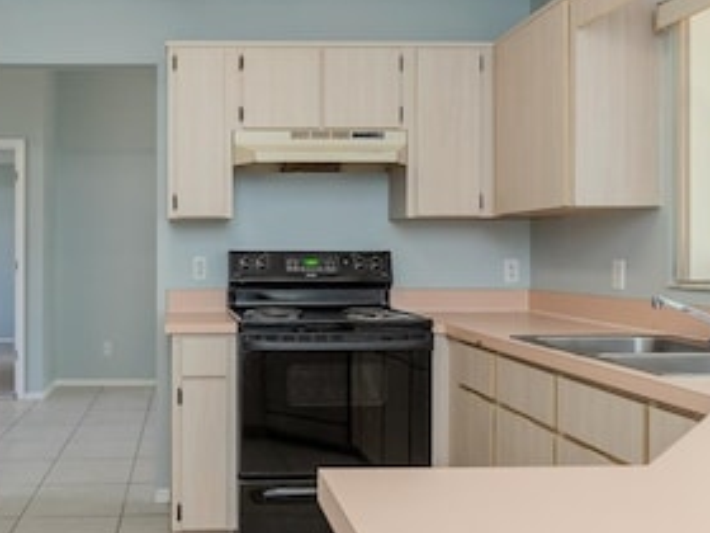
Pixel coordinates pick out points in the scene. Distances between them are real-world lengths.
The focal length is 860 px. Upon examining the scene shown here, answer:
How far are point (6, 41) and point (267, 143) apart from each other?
134cm

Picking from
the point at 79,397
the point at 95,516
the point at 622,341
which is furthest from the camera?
the point at 79,397

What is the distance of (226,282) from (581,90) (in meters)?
1.78

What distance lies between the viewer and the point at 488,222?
4071 millimetres

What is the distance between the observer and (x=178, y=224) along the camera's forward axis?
154 inches

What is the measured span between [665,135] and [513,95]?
69 cm

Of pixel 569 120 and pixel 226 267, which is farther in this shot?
pixel 226 267

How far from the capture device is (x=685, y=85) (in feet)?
9.78

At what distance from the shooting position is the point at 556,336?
2.88 m

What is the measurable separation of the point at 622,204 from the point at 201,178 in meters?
1.70

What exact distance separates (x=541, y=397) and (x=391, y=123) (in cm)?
157

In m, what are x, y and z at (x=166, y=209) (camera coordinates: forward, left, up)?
(3.82, 0.85, 0.25)

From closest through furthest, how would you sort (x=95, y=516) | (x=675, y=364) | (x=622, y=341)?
1. (x=675, y=364)
2. (x=622, y=341)
3. (x=95, y=516)

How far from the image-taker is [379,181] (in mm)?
4037

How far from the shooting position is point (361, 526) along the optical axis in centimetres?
86

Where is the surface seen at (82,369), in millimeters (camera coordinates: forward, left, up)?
(6861, 2216, -836)

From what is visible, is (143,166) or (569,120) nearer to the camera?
(569,120)

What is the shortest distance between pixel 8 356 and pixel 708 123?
7.96 meters

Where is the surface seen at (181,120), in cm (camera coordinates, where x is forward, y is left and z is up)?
(360, 74, 61)

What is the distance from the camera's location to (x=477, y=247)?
4083 millimetres

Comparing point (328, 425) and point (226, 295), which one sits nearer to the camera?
point (328, 425)

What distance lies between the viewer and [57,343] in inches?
267

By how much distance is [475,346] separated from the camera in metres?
3.17
